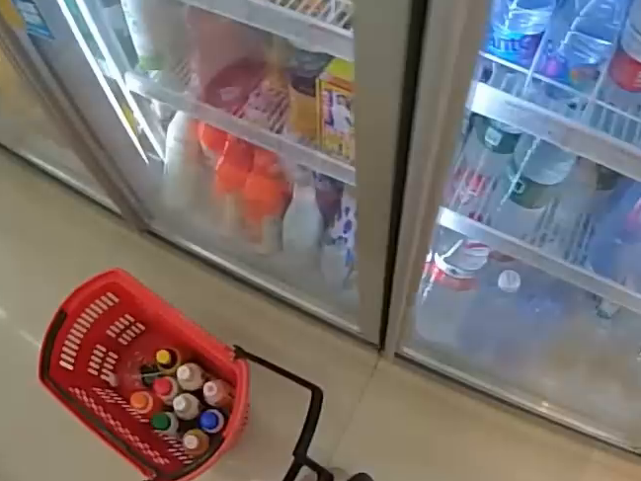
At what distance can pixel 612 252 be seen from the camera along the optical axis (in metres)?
0.94

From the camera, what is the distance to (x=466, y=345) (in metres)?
1.32

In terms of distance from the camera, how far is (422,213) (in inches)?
24.03

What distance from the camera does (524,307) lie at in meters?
1.15

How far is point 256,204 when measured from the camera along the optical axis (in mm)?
1321

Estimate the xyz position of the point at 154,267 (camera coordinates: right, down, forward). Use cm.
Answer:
(-47.4, 7.9, 169.0)

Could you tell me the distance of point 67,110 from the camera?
107.1cm

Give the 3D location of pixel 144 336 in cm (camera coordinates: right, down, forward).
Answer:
(-45.5, 24.6, 150.4)

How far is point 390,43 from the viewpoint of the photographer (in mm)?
446

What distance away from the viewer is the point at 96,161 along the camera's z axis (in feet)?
4.05

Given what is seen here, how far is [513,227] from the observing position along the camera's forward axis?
1014mm
